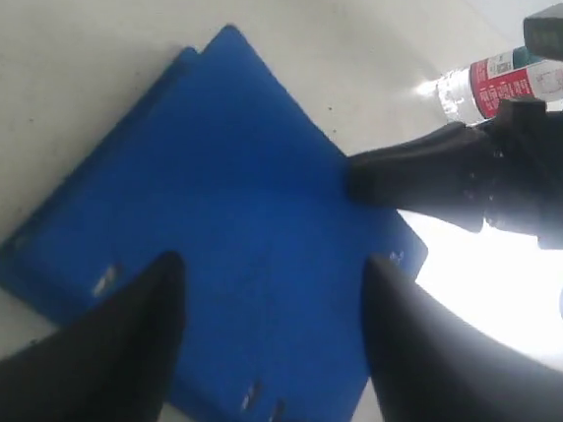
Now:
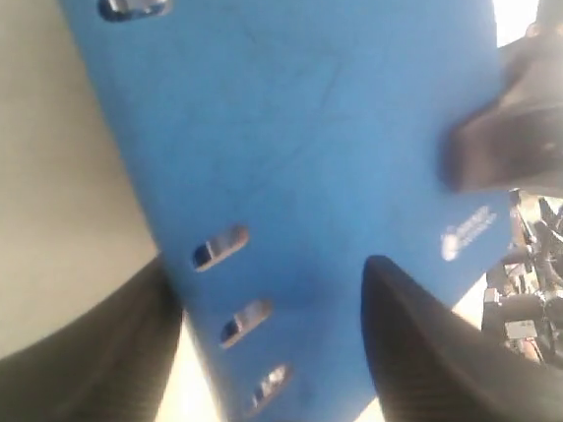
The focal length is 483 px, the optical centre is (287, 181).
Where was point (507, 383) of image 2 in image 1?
on the gripper
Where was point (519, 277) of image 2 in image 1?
out of view
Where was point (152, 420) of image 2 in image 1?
on the gripper
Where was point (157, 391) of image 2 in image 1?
on the gripper
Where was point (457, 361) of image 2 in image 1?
on the gripper
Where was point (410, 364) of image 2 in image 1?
on the gripper
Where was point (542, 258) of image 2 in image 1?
out of view
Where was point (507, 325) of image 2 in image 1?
out of view
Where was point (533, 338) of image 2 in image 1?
out of view
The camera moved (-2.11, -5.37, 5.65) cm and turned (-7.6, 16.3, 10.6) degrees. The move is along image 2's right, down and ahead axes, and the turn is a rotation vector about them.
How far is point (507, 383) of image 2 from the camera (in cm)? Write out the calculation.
In image 1: it moves with the camera, so can't triangulate
Depth by eye ≈ 6.6 cm
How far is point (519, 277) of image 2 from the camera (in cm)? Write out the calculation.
In image 1: out of view, so can't triangulate
Depth by eye ≈ 154.7 cm
